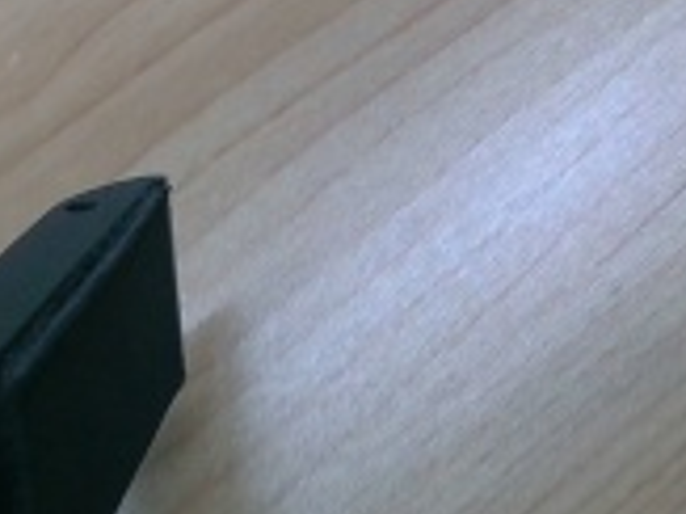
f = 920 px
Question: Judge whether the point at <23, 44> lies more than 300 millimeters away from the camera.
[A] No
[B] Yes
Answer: [A] No

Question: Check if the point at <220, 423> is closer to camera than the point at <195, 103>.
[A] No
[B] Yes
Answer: [B] Yes

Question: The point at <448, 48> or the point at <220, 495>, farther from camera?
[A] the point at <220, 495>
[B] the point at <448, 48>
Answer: [B] the point at <448, 48>

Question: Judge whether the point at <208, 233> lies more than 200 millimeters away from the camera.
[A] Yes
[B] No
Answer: [B] No

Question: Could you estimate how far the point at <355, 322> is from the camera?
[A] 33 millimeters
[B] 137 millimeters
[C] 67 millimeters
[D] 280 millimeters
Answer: [B] 137 millimeters

